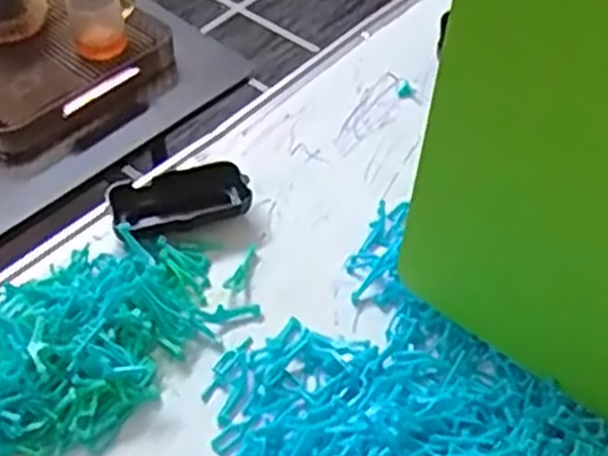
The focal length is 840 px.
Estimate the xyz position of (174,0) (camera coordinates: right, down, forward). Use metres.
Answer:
(-0.263, -0.464, 1.699)

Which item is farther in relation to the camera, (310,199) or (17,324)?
(310,199)

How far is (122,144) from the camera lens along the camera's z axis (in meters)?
0.891

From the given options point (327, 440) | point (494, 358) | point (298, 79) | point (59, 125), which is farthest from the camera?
point (59, 125)

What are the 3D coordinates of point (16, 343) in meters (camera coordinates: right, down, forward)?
(-0.184, 0.074, 0.531)

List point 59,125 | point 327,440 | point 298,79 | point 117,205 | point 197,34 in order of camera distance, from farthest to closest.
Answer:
point 197,34 → point 59,125 → point 298,79 → point 117,205 → point 327,440

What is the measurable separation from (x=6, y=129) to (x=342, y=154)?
1.222ft

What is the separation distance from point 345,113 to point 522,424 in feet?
1.118

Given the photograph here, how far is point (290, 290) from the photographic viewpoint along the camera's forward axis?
0.620 meters

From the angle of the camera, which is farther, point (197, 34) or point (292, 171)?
point (197, 34)

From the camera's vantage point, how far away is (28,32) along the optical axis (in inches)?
38.50

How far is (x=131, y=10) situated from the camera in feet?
3.102

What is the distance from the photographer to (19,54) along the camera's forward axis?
97.4cm

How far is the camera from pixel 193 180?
2.237 ft

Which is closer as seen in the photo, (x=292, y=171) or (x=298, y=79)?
(x=292, y=171)

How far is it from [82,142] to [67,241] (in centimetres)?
27.9

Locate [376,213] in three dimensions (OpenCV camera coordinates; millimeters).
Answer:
(58, -12, 675)

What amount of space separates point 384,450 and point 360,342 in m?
0.094

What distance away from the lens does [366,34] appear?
839 mm

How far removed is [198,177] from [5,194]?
0.274 meters

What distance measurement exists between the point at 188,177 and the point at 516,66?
0.884 ft

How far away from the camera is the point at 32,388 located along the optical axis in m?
0.526

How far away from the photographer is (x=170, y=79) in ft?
3.172
